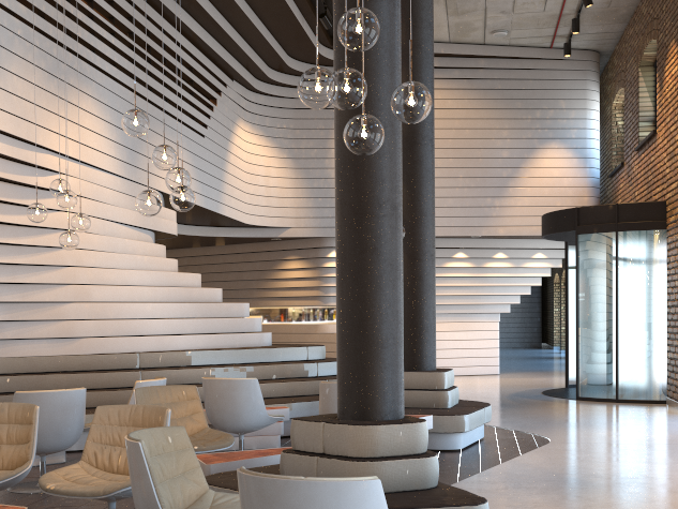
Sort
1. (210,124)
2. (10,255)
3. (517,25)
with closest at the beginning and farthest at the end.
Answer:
(10,255)
(210,124)
(517,25)

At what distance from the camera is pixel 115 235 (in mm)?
10496

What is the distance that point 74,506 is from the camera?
6.30 m

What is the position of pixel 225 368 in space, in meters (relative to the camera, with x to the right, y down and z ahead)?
(-1.24, 1.24, 10.20)

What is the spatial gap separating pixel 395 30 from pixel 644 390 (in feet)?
30.2

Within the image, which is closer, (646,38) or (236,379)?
(236,379)

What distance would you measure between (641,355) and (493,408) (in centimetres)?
229

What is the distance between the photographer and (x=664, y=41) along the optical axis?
527 inches

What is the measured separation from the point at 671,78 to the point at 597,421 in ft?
16.1

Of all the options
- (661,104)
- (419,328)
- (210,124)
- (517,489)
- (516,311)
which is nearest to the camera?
(517,489)

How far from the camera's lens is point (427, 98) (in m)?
3.87

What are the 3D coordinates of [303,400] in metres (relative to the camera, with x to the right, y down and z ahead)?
(-0.38, 1.56, 10.01)

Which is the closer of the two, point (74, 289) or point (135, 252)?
point (74, 289)

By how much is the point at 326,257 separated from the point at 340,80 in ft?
46.7

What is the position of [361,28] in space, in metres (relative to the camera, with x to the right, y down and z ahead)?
(0.09, -0.87, 3.77)

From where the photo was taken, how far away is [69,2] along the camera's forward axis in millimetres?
9772

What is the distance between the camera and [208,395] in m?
8.01

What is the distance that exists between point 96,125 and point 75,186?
2.96ft

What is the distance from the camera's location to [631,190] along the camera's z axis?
16.2 meters

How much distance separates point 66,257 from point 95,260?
443mm

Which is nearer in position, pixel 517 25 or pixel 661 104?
pixel 661 104

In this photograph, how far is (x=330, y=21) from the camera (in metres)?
15.0

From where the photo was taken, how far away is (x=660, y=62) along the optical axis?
13748 mm
